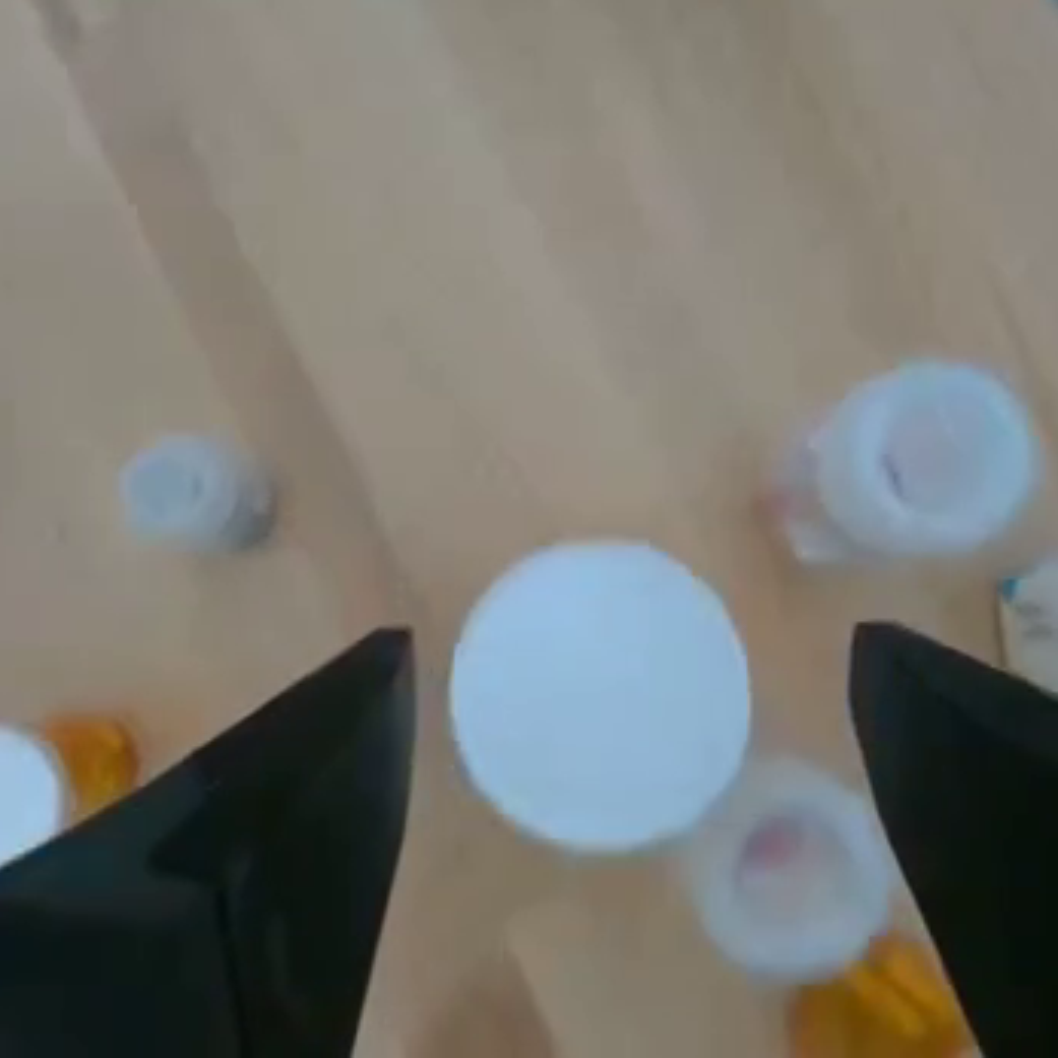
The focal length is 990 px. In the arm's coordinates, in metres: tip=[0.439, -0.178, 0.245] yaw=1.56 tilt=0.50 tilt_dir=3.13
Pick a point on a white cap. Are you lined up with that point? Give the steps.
White cap: at (599, 693)
Spot straight below the gripper: (626, 672)
Error right in the image ≈ -0.003 m
Error up in the image ≈ -0.003 m
Image right, in the arm's axes = (cos(yaw), sin(yaw)) = (cos(1.56), sin(1.56)) = (0.011, 1.000)
Image up, in the arm's axes = (-sin(yaw), cos(yaw)) = (-1.000, 0.011)
Move = error right × image right + error up × image up = -0.003 × (0.011, 1.000) + (-0.003) × (-1.000, 0.011) = (0.003, -0.003) m
New position = tip + move = (0.439, -0.178) + (0.003, -0.003) = (0.442, -0.181) m
Length of the move = √(0.003² + (-0.003)²) = 0.004 m
Lined up (within 0.02 m)? 0.004 < 0.02, so yes
